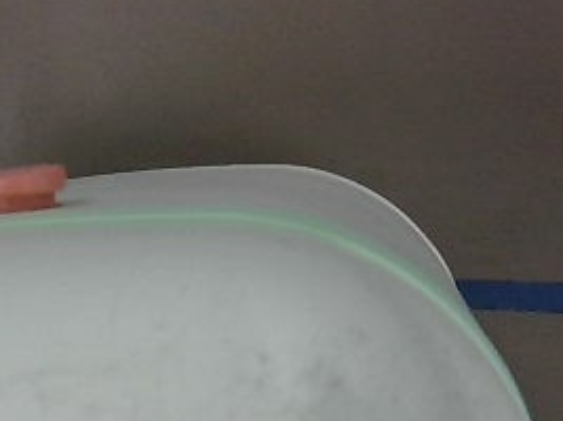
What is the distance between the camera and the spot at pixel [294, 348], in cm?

14 centimeters

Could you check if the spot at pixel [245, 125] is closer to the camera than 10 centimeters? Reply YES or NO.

NO

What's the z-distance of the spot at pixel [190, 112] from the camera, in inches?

13 inches

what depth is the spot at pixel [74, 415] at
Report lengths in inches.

6 inches

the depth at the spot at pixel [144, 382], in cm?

14 centimeters

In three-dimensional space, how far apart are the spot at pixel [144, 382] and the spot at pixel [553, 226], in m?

0.20 meters

